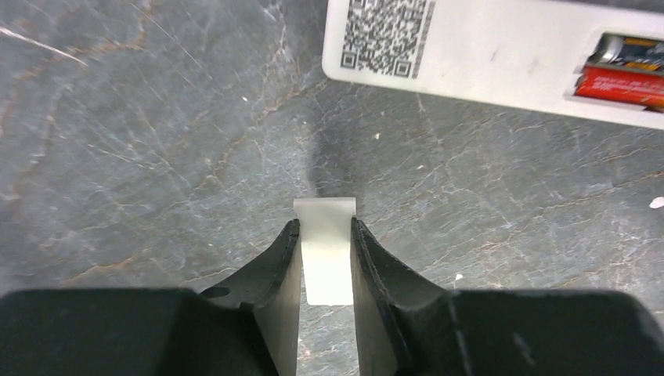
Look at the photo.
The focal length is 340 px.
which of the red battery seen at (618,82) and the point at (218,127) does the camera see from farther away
the point at (218,127)
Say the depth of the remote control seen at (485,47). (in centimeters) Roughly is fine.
12 cm
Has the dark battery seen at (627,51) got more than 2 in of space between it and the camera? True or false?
true
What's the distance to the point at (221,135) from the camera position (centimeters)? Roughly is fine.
17 cm
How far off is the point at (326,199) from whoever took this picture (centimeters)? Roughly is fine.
15 cm
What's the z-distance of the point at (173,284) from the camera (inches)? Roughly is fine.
9 in
